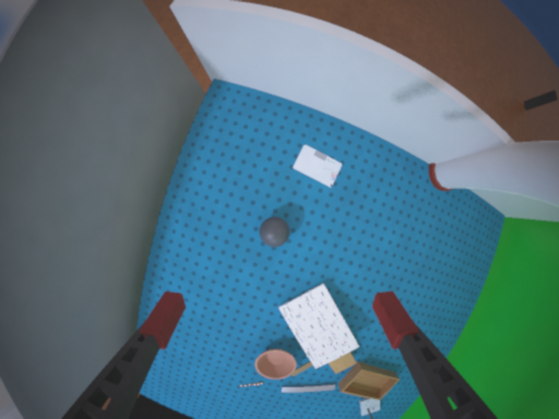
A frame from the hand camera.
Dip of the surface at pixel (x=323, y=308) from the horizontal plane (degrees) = 15
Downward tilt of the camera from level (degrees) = 88
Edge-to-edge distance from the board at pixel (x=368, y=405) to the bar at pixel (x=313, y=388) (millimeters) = 118
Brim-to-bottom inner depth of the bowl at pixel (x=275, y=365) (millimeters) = 29
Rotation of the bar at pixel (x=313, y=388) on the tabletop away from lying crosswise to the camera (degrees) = 1
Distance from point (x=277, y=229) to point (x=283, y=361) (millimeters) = 330
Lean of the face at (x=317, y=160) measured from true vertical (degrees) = 90
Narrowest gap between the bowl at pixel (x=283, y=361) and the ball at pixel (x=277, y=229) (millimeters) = 232
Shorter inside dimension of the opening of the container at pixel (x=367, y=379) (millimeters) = 78
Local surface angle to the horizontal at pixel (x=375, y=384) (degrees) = 1
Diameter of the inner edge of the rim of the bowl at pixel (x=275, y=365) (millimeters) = 83
